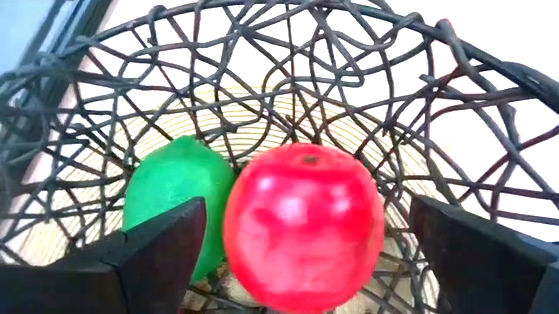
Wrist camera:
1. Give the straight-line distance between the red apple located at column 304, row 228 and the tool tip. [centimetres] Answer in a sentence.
From the end effector fingertips to the red apple located at column 304, row 228 it is 1.2cm.
